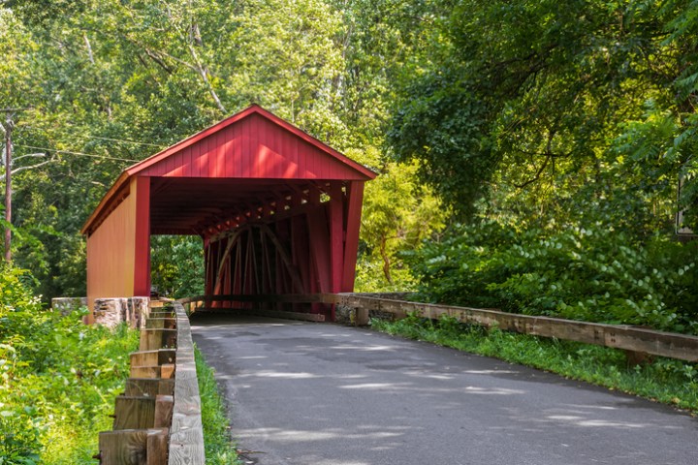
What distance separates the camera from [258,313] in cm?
2277

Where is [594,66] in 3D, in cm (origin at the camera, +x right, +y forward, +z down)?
(394, 1349, -267)

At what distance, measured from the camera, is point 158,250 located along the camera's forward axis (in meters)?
42.0

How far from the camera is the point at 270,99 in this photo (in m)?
33.7

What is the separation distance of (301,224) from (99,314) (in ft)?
22.5

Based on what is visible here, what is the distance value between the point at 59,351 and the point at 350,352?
138 inches

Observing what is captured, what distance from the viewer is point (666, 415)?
633 cm

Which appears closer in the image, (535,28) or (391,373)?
(391,373)

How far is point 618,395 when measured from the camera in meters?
7.19

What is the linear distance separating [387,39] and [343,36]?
1188 cm

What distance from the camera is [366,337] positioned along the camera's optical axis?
12.8 metres

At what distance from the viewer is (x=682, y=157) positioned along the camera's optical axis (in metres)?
9.10

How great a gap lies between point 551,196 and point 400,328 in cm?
695

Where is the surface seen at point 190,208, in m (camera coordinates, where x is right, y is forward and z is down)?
(-5.05, 26.78, -0.76)

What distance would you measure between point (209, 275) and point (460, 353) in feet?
75.9

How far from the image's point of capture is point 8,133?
3334cm

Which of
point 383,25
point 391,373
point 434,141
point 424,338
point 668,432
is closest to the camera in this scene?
point 668,432

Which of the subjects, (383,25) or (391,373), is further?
(383,25)

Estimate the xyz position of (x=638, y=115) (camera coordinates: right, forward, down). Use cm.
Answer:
(537, 1562, -217)

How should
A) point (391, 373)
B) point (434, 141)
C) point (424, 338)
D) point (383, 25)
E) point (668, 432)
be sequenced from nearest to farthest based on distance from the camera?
1. point (668, 432)
2. point (391, 373)
3. point (424, 338)
4. point (434, 141)
5. point (383, 25)

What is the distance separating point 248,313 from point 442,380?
1621cm

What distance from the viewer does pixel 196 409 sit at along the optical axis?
13.1 feet

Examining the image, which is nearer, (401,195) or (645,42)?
(645,42)
